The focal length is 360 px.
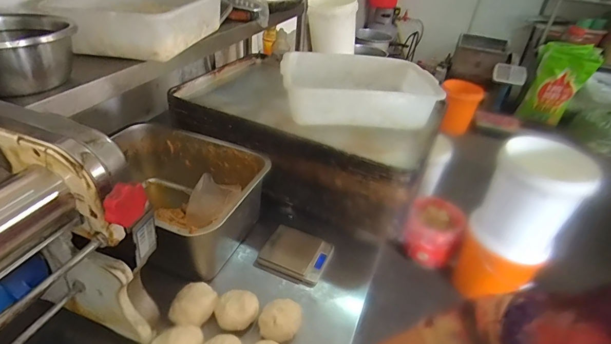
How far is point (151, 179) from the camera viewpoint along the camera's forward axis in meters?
0.857

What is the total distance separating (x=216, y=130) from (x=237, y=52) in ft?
2.563

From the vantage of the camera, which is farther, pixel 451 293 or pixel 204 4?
pixel 451 293

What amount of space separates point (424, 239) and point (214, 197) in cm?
143.6

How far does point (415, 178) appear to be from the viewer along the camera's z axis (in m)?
0.681

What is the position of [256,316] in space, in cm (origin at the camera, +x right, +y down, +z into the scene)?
(-7.8, 23.2, 57.9)

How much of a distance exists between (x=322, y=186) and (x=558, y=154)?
3.916ft

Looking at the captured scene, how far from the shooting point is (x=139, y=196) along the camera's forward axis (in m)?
0.363

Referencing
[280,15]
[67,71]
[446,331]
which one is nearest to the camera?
[446,331]

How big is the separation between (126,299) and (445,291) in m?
1.512

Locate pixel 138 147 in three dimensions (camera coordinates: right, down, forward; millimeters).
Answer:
(-380, -56, 819)

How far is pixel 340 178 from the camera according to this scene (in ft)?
2.439

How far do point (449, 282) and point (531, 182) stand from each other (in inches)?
26.23

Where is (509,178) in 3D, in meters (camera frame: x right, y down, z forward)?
(0.772, 0.026, 1.360)

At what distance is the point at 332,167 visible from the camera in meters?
0.731

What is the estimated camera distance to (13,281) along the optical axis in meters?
0.439

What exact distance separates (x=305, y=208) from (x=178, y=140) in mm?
323

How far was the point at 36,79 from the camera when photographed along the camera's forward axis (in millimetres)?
573

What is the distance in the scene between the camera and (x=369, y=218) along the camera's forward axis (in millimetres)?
789

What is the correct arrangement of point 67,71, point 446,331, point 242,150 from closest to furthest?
point 446,331
point 67,71
point 242,150

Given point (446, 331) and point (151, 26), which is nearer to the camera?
point (446, 331)

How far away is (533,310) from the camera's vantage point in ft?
1.062

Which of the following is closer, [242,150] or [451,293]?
[242,150]
